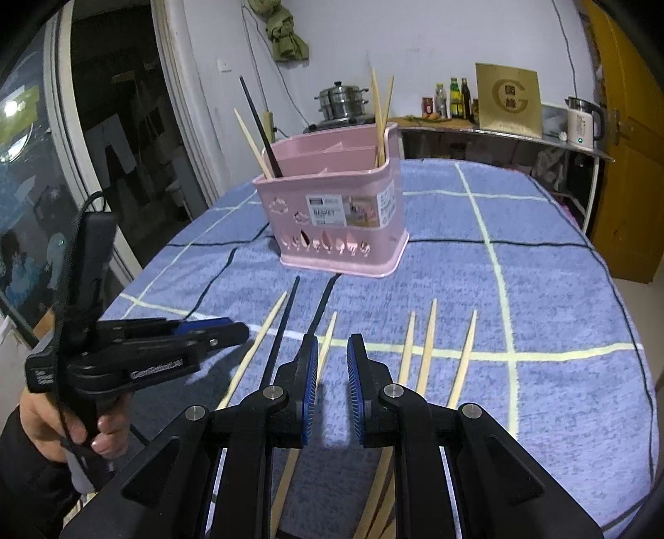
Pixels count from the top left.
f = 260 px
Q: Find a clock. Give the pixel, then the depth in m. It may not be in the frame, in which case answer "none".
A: none
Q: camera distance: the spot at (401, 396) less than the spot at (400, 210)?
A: yep
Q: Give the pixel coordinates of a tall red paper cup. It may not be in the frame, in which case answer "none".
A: none
